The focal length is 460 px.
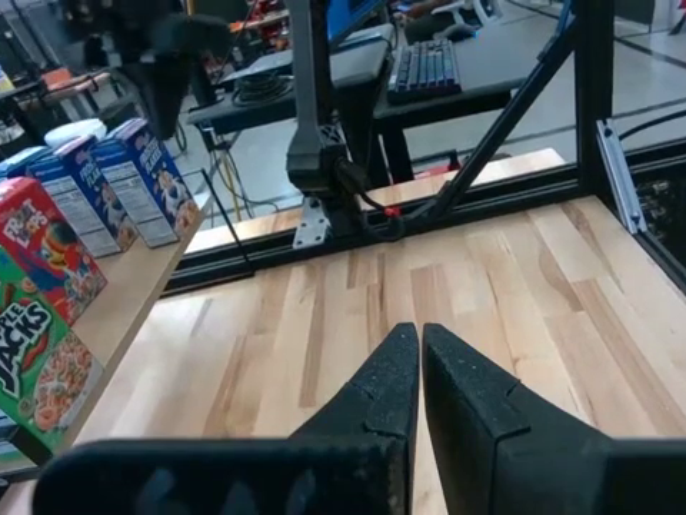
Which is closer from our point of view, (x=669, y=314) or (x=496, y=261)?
(x=669, y=314)

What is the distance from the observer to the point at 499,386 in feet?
0.232

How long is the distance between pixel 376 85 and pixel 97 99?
4526 millimetres

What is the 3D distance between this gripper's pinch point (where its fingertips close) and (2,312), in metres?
0.298

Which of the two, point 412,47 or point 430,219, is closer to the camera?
point 430,219

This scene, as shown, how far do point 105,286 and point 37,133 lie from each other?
4338mm

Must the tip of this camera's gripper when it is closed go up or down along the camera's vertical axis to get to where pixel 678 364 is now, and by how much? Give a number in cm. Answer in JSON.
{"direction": "down", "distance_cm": 7.4}

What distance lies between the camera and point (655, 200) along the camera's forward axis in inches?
24.72

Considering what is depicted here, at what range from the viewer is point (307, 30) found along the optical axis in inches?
23.14

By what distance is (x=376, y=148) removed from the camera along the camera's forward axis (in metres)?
1.073

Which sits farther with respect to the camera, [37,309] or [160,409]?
[160,409]

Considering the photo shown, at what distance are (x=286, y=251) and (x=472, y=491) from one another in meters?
0.654

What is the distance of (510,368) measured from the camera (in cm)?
43.5

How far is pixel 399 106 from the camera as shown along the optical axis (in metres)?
1.003

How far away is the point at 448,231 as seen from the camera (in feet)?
2.172

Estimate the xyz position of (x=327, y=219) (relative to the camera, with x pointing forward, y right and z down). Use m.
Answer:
(0.713, -0.022, -0.058)

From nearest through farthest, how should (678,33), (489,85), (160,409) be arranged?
(160,409)
(489,85)
(678,33)

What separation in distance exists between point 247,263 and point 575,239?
1.533 feet

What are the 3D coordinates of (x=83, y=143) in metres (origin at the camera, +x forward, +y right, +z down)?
(0.529, -0.284, -0.125)

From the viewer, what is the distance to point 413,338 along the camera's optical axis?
0.314 feet

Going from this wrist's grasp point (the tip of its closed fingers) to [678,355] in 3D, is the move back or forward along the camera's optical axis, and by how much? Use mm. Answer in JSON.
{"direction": "forward", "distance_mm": 281}

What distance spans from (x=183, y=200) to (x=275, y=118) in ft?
1.757

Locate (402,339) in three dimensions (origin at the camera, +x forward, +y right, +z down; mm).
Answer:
(94, 12, 17)

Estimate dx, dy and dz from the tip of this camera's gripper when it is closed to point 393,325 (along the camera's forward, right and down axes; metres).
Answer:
(0.426, 0.041, 0.059)

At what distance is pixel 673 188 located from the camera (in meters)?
0.613

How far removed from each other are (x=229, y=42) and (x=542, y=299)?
40.5cm

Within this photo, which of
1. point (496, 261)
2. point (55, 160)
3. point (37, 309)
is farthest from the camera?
point (496, 261)
